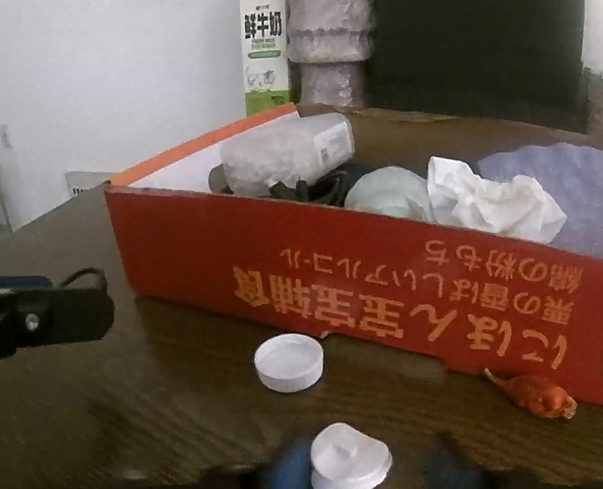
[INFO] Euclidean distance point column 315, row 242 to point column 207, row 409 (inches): 3.4
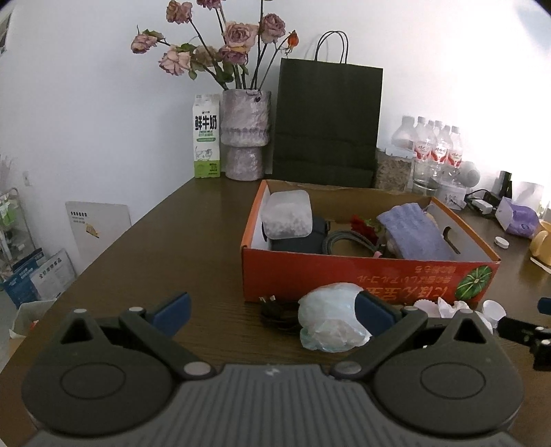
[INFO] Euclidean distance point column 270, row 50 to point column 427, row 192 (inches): 22.3
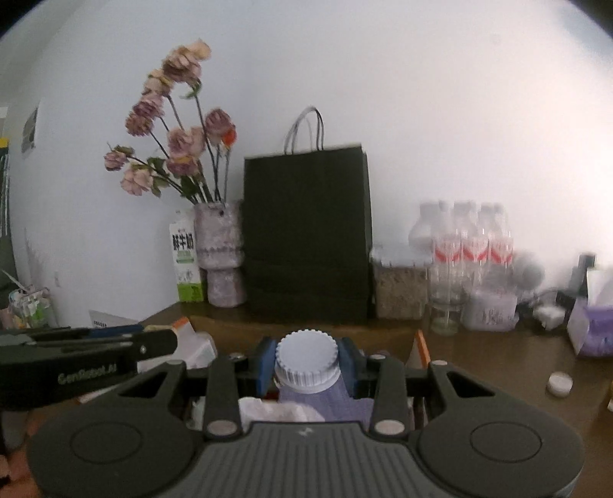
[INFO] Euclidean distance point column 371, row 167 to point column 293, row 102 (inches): 9.6
